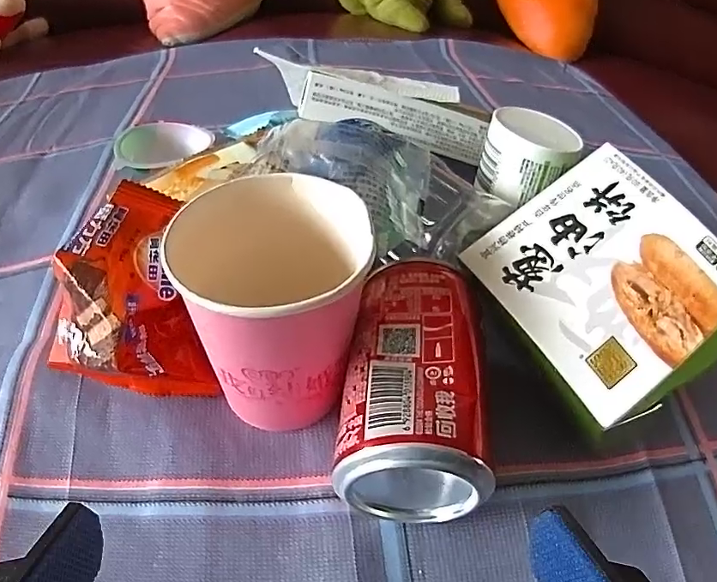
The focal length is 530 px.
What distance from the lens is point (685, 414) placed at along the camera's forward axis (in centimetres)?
23.6

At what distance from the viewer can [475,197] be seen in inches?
9.55

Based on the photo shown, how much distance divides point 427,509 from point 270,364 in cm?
7.7

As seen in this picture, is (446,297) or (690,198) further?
(690,198)

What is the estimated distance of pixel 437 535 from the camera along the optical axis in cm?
18.7

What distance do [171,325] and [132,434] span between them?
2.05 inches

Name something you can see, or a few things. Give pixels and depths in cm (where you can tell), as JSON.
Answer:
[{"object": "red snack wrapper", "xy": [111, 298], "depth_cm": 18.9}, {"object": "upright pink paper cup", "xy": [274, 307]}, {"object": "white-and-green food box", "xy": [612, 281], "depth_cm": 19.4}, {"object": "dark red sofa", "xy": [715, 58], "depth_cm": 103.4}, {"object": "red can", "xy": [415, 393], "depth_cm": 17.3}]

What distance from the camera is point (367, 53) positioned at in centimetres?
57.3

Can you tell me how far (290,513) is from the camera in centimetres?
18.7

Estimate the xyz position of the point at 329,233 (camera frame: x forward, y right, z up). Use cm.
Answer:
(19.6, -1.0, 2.1)

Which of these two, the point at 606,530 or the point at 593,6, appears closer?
the point at 606,530

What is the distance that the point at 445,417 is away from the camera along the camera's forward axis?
0.17 metres

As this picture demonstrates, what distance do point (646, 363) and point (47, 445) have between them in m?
0.25

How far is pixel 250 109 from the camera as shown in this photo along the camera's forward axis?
1.446 feet

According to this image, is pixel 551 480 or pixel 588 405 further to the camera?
pixel 551 480

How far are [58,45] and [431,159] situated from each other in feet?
3.17

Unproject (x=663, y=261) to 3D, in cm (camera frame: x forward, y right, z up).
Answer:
(19.0, 12.4, 1.6)

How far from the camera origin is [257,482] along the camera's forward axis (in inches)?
7.71
